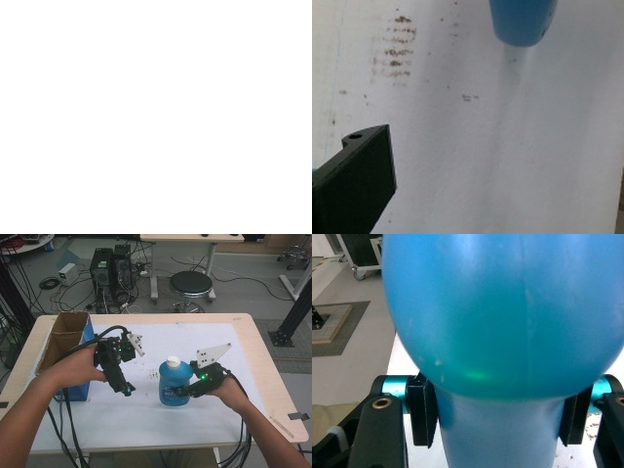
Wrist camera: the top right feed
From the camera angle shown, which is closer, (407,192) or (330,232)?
(330,232)

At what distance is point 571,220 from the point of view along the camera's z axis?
26.9 cm

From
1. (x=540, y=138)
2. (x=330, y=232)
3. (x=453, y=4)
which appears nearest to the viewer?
(x=330, y=232)

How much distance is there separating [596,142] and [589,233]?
8.9cm

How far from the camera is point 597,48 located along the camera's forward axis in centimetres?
27.8

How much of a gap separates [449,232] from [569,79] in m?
0.192

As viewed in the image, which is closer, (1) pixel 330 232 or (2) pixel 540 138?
(1) pixel 330 232

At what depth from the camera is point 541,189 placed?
10.82 inches

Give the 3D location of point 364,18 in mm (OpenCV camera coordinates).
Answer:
(-104, -101, 310)

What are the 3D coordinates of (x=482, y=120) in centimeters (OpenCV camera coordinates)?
(1.5, 0.4, 28.7)

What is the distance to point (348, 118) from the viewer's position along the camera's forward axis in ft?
0.998

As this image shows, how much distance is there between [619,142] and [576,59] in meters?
0.092

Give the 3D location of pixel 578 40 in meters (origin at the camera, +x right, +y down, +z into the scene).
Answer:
(0.110, -0.076, 0.281)

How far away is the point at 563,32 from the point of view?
283 mm

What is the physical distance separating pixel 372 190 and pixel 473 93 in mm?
210

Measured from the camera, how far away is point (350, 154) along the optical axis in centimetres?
8.0

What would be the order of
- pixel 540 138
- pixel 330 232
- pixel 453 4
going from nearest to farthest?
pixel 330 232 → pixel 540 138 → pixel 453 4

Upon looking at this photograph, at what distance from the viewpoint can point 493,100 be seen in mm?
287

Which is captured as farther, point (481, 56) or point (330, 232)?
point (481, 56)

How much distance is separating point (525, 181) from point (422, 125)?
0.381 ft

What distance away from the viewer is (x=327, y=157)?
0.304 m

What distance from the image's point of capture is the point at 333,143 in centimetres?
30.4
